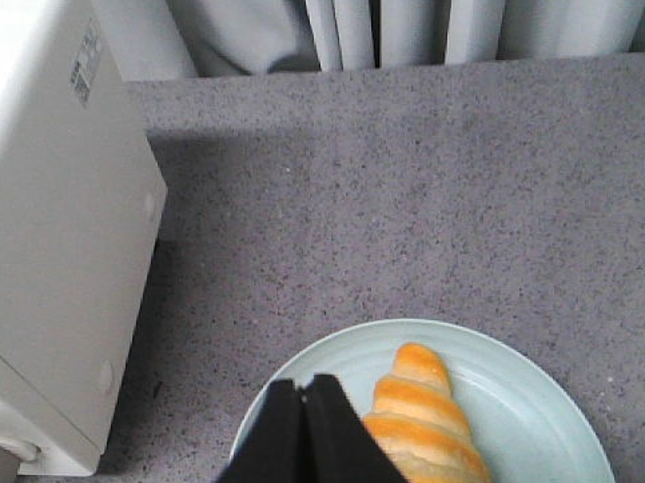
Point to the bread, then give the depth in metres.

column 430, row 444, 0.327 m

